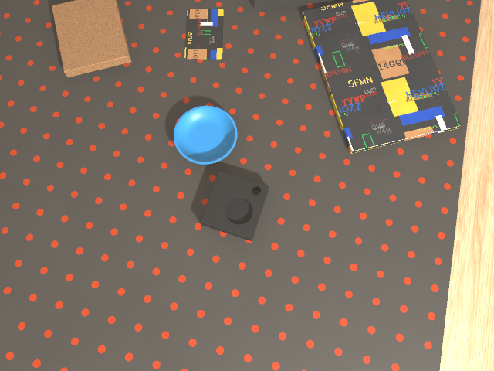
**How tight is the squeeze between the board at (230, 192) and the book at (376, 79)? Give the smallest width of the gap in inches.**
4.7 inches

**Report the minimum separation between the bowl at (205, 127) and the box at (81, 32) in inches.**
4.7 inches

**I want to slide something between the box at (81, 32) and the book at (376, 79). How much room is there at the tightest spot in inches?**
10.1 inches

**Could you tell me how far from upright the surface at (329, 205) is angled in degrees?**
90°

